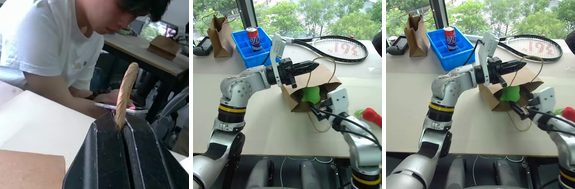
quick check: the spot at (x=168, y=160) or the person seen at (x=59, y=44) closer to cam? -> The spot at (x=168, y=160).
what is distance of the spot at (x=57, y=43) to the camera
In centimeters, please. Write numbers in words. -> Seventy-seven centimetres.
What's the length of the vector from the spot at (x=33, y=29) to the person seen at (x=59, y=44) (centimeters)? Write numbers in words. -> Nine centimetres.
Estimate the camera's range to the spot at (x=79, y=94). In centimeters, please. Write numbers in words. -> One hundred centimetres.
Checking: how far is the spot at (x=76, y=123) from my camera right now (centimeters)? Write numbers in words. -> Fifty-seven centimetres.
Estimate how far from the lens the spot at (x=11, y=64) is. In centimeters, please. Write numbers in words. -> Seventy-five centimetres.
